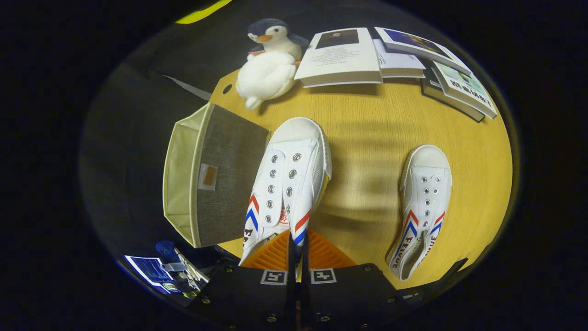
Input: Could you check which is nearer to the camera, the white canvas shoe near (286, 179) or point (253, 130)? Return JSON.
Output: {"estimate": "white canvas shoe near (286, 179)"}
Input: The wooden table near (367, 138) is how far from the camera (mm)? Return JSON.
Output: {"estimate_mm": 246}
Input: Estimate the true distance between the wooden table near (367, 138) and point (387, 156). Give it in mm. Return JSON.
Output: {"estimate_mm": 53}
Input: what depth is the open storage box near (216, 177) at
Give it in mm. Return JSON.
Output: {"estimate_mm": 214}
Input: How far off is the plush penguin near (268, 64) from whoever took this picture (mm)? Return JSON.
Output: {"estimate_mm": 246}
